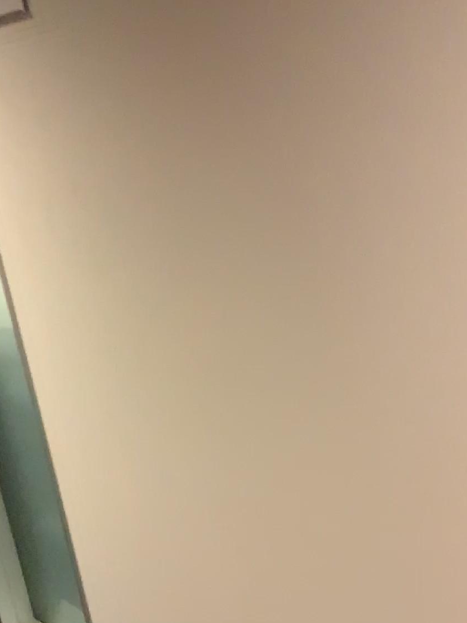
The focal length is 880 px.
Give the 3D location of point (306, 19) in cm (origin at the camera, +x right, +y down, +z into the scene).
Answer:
(8, -31, 92)

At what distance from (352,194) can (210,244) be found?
247 mm

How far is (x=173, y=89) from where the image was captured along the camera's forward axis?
110 cm

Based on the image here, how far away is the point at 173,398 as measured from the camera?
1334 millimetres

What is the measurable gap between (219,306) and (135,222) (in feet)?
0.61

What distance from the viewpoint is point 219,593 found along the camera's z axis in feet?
4.69

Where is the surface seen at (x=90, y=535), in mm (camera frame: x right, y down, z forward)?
(-275, 429, 1691)

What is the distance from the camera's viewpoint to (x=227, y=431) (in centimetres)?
126

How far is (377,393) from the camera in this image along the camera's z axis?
1.03 meters

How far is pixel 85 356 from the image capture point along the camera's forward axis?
4.90 ft

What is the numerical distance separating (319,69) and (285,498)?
0.58 meters

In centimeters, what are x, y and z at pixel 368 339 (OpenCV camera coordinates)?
(15, 3, 101)

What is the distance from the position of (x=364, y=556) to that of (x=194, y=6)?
0.71 meters

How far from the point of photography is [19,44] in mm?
1326

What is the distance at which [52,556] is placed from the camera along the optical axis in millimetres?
2096

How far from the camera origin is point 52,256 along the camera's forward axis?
58.0 inches
